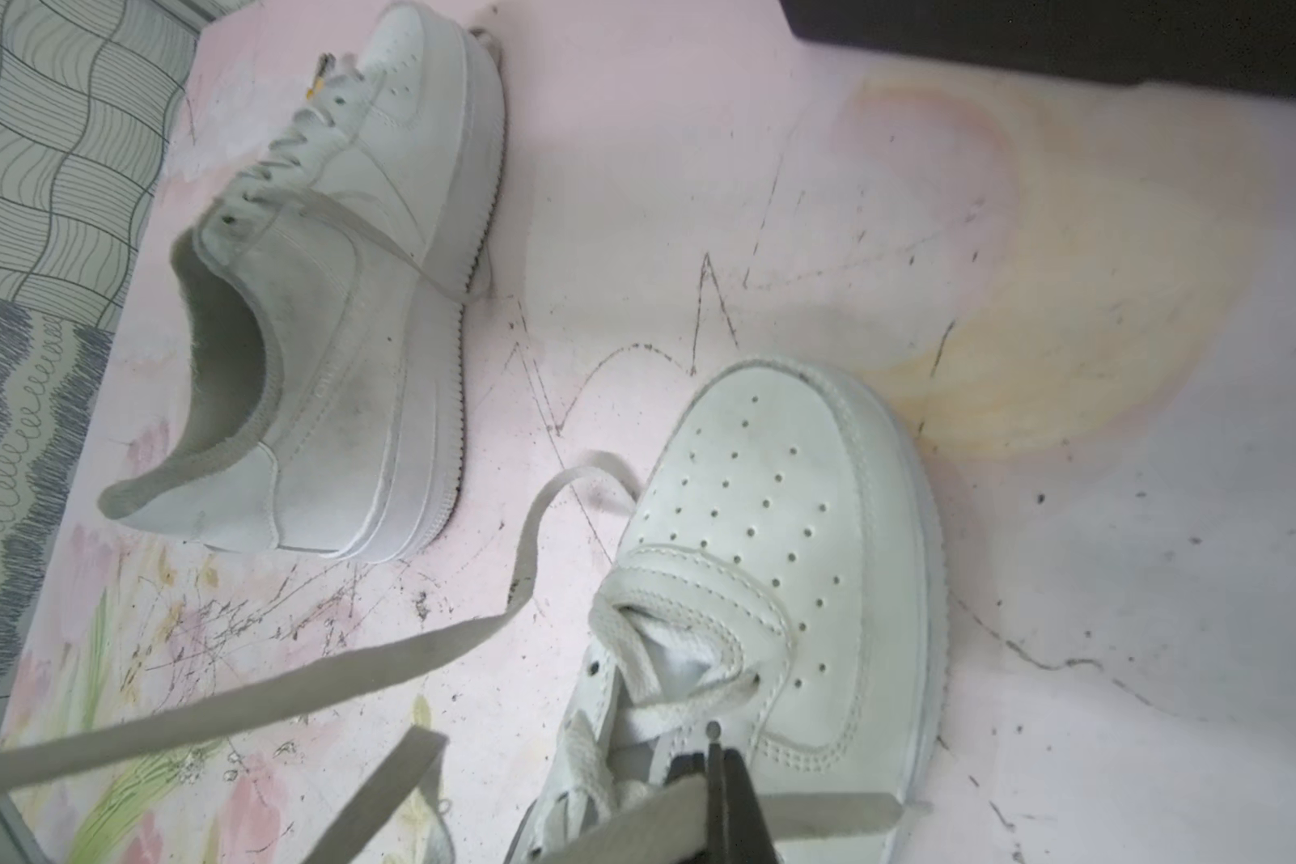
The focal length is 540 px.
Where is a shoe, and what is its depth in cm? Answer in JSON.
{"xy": [769, 601], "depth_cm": 13.2}
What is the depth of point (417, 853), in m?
0.249
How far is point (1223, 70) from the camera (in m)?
0.149
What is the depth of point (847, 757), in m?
0.134
